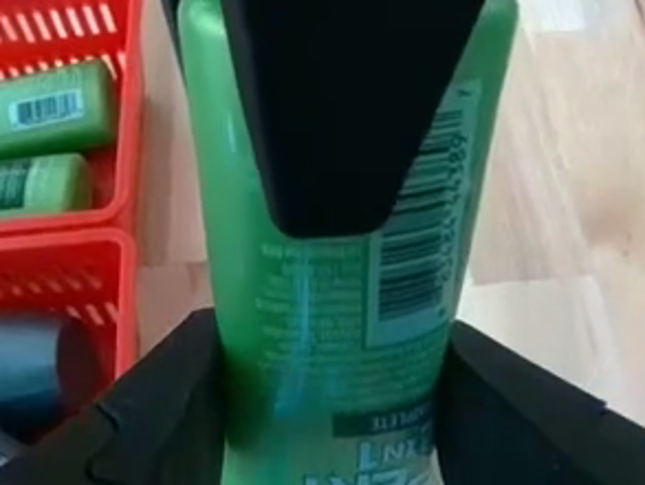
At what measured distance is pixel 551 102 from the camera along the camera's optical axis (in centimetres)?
30.1

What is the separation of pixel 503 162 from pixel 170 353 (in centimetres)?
22.4

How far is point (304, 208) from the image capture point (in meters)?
0.07

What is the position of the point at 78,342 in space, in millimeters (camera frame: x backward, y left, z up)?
(-227, 80, -33)

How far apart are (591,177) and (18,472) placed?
0.26 m

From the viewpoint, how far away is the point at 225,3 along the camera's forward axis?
62 millimetres

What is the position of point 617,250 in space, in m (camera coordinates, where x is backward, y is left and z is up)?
(-0.268, -0.106, -0.003)

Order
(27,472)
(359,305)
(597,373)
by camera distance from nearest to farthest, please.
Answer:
(27,472), (359,305), (597,373)

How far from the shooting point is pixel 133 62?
24.9 cm

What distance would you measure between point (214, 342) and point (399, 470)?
0.100 ft

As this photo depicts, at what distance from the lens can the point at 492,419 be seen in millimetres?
83

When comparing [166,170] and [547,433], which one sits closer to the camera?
[547,433]

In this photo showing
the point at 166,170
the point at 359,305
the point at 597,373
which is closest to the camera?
the point at 359,305

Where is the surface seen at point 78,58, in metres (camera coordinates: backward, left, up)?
(-0.296, 0.105, 0.079)

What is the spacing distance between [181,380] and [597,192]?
0.23 m

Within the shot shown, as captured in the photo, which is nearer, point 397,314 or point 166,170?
point 397,314

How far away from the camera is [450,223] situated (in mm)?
80

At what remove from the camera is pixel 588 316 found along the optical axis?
0.26m

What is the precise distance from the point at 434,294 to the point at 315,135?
0.03 metres

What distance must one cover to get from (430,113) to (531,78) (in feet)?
0.85

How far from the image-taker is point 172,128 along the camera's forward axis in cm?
30.6

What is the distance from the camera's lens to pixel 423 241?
0.08 m
